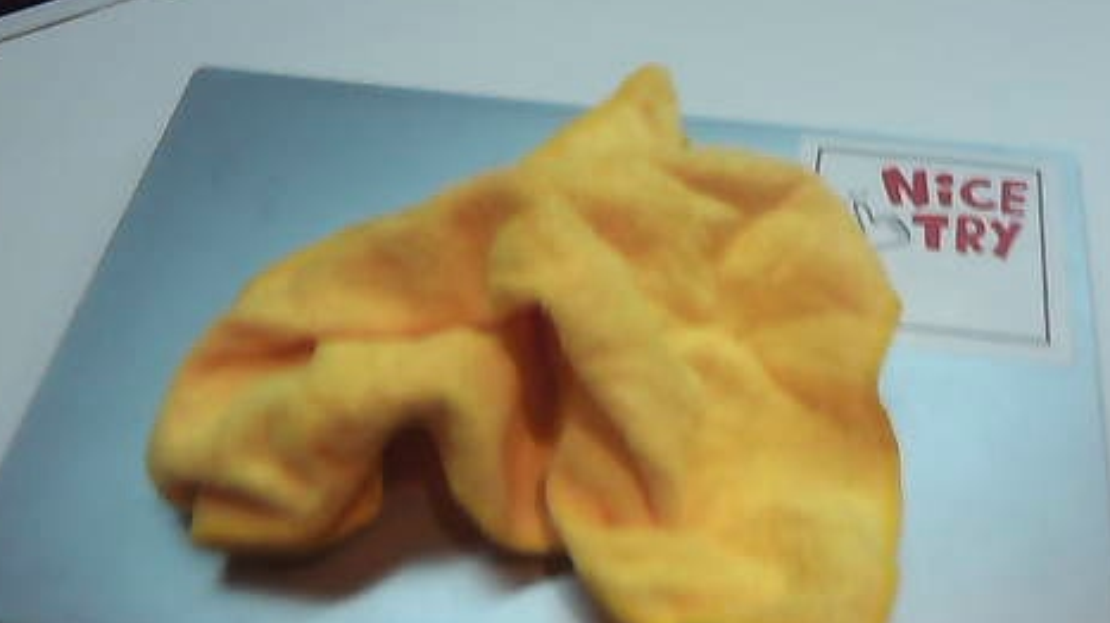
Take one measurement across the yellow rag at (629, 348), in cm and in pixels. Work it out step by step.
Actual size ≈ 17.5 cm
Endpoints: (267, 269), (879, 404)
Size in the image = √((879 − 267)² + (404 − 269)²) = 627 px
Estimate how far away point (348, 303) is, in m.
0.29
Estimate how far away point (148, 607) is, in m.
0.30
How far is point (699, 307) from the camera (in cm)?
31.0
